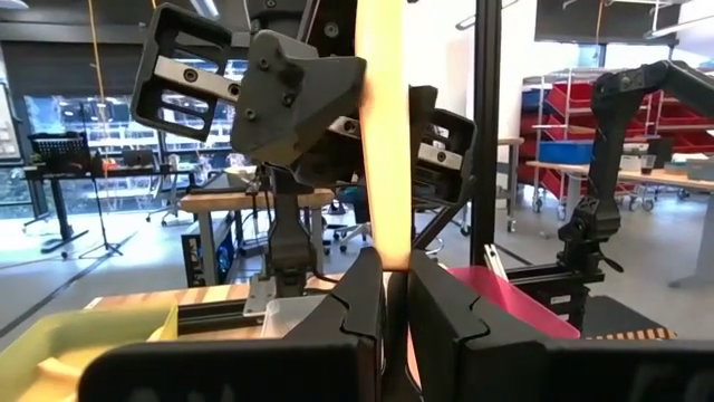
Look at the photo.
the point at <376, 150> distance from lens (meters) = 0.1
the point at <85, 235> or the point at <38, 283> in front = point at <38, 283>
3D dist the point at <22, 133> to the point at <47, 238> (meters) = 1.2
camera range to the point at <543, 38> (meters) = 4.6
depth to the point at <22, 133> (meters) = 3.9
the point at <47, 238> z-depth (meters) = 3.7
